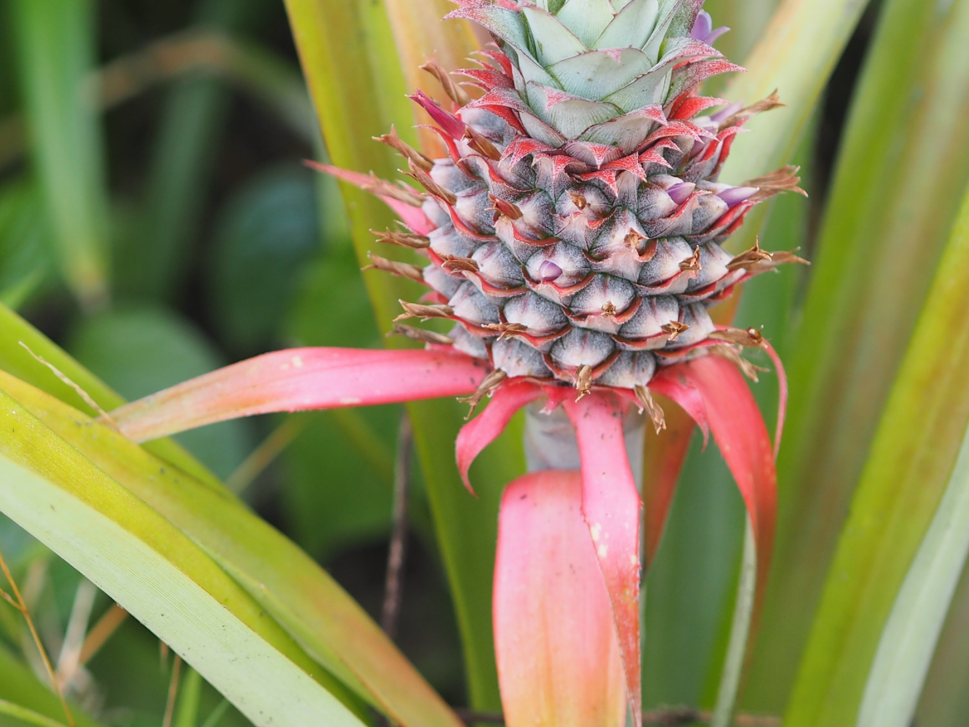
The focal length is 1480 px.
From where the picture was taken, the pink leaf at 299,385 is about 42.9 centimeters away.
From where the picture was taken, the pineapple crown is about 41.6 centimeters away.
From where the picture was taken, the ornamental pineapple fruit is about 41.9 centimeters away.
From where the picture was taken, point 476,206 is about 43.2 centimeters away.
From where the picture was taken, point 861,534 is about 48.4 centimeters away.
